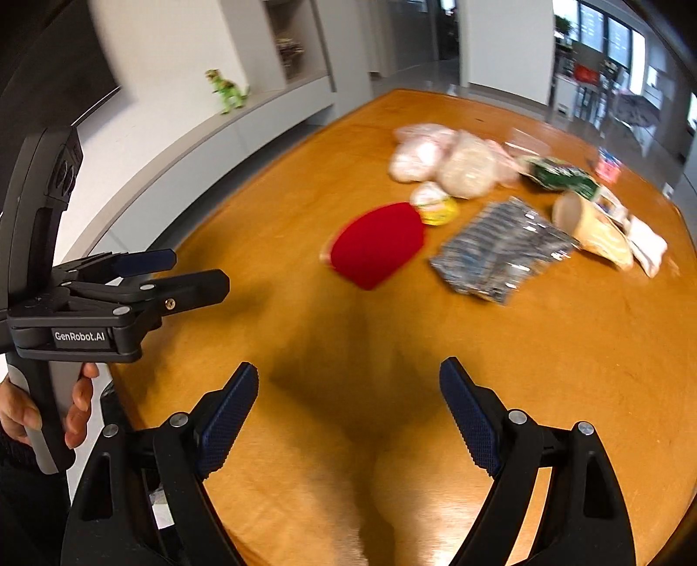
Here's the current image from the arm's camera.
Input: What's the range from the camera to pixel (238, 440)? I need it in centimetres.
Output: 15.7 cm.
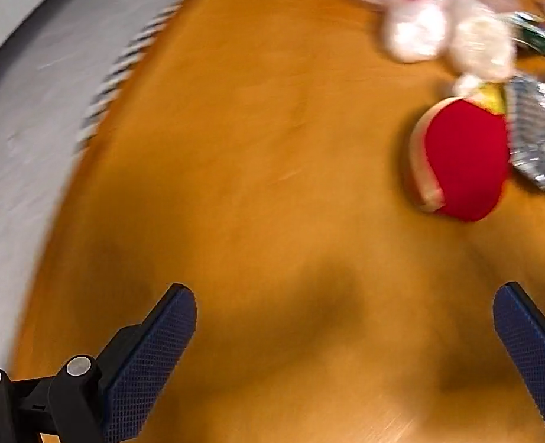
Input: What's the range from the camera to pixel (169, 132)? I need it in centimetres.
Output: 20.9 cm.
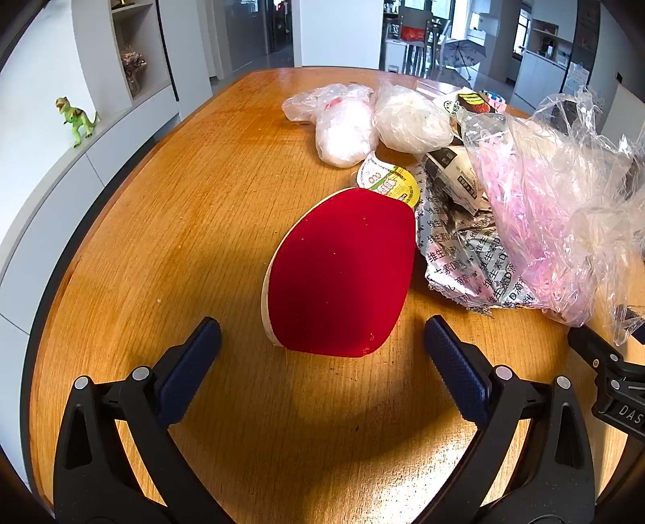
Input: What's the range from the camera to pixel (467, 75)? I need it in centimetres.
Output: 260.4 cm.
